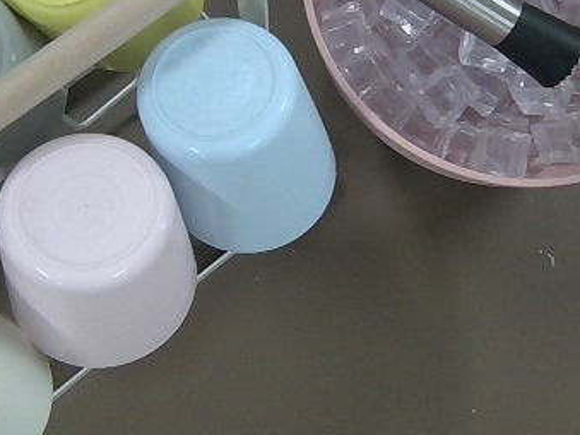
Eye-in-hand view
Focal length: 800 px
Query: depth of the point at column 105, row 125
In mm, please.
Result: The point at column 105, row 125 has a depth from the camera of 434 mm.
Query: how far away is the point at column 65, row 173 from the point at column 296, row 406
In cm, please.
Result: The point at column 65, row 173 lies at a distance from the point at column 296, row 406 of about 20.0 cm.
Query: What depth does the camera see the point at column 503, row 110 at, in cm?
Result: From where the picture was taken, the point at column 503, row 110 is about 39.8 cm away.
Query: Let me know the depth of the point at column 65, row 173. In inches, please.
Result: Looking through the camera, the point at column 65, row 173 is about 10.6 in away.
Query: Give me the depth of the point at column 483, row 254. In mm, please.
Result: Relative to the camera, the point at column 483, row 254 sits at a depth of 431 mm.
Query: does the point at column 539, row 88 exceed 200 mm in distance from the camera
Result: Yep
